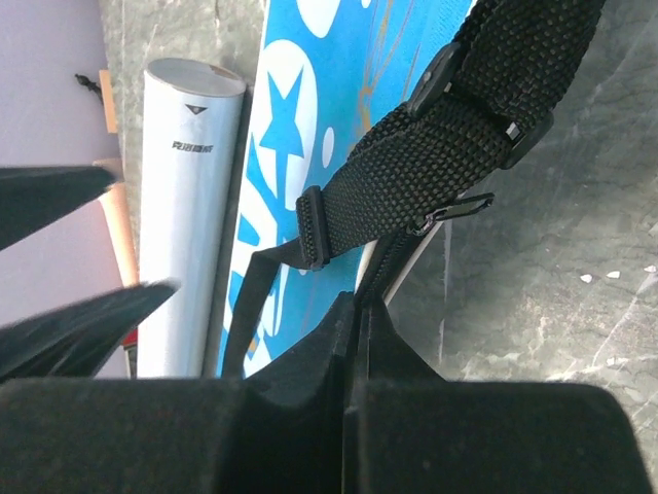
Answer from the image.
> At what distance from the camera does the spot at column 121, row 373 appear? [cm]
70.9
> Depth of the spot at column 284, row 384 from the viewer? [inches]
2.9
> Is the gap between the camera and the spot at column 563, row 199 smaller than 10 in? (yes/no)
Yes
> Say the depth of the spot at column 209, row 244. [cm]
38.7
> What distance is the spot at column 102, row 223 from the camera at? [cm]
64.5
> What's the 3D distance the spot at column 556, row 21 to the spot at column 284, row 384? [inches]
3.4
